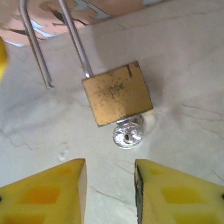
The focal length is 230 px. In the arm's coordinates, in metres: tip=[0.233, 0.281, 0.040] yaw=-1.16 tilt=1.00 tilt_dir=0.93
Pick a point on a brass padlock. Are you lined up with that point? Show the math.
Brass padlock: at (118, 94)
Going straight down, the gripper lands at: (146, 170)
Offset right in the picture ≈ 0.000 m
Offset up in the picture ≈ 0.034 m
Picture right, in the arm's axes = (cos(yaw), sin(yaw)) = (cos(-1.16), sin(-1.16)) = (0.399, -0.917)
Picture up, in the arm's axes = (-sin(yaw), cos(yaw)) = (0.917, 0.399)
Move = offset right × picture right + offset up × picture up = 0.000 × (0.399, -0.917) + 0.034 × (0.917, 0.399) = (0.031, 0.014) m
New position = tip + move = (0.233, 0.281) + (0.031, 0.014) = (0.264, 0.295) m
Distance to move = √(0.031² + 0.014²) = 0.034 m
Lined up (within 0.02 m)? 0.034 ≥ 0.02, so no
